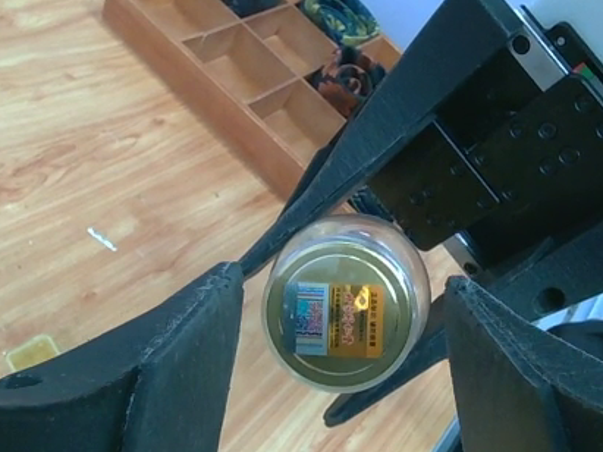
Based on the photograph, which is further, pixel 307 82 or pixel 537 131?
pixel 307 82

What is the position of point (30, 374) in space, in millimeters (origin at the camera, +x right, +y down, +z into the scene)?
(-37, 20, 82)

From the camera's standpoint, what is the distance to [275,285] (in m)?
0.148

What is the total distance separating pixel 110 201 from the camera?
1.522 ft

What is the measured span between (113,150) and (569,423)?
18.68 inches

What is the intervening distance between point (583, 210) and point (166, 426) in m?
0.142

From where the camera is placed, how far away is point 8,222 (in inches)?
16.57

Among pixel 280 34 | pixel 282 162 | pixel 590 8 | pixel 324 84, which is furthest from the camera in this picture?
pixel 280 34

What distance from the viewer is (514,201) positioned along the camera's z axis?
0.626 ft

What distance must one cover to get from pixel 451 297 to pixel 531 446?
0.201ft

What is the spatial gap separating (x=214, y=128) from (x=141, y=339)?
465 mm

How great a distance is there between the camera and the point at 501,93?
0.183m

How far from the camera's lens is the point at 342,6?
26.21 inches

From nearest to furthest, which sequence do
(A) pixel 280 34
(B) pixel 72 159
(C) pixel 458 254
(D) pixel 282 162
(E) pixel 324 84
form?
(C) pixel 458 254 < (B) pixel 72 159 < (D) pixel 282 162 < (E) pixel 324 84 < (A) pixel 280 34

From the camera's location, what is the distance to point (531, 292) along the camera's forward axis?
0.562 feet

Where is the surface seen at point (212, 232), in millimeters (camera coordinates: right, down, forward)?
(-74, 5, 488)

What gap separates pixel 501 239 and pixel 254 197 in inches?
13.48

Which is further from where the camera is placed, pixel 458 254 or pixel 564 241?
pixel 458 254

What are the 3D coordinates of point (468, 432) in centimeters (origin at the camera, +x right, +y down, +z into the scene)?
(3.4, 4.2, 11.6)

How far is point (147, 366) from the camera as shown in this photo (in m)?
0.086

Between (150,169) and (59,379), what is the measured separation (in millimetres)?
434

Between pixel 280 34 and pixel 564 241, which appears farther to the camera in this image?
pixel 280 34

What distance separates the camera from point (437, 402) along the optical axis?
1.597 feet
